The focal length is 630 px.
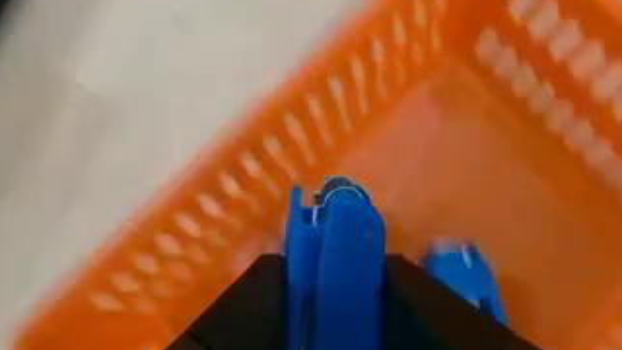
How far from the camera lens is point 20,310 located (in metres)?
0.193

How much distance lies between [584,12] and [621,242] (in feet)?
0.243

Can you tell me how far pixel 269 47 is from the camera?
0.657 feet

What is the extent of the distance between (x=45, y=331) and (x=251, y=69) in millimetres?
101

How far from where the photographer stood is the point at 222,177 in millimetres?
147

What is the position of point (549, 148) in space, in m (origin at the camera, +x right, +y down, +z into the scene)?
(0.069, -0.008, 0.189)

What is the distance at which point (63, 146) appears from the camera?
199 millimetres

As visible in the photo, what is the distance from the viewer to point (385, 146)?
19.2cm

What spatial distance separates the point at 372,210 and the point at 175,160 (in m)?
0.115

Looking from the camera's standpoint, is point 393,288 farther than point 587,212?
No

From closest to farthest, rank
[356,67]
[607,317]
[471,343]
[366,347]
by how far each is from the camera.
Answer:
1. [471,343]
2. [366,347]
3. [356,67]
4. [607,317]

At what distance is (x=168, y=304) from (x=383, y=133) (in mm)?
81

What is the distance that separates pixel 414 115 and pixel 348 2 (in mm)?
42

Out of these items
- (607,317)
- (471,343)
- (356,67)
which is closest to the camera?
(471,343)

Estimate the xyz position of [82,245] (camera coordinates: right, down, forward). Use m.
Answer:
(-0.073, 0.023, 0.195)

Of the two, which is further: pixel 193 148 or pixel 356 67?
pixel 193 148

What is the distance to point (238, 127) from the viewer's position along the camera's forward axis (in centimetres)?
13.8

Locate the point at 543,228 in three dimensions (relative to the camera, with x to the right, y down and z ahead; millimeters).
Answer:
(67, 16, 188)

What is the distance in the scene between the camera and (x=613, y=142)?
0.555 feet

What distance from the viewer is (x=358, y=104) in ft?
0.571

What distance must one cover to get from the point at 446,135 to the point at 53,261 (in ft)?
0.421

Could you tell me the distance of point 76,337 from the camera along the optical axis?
0.477ft

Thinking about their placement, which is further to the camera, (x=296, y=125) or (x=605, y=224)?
(x=605, y=224)
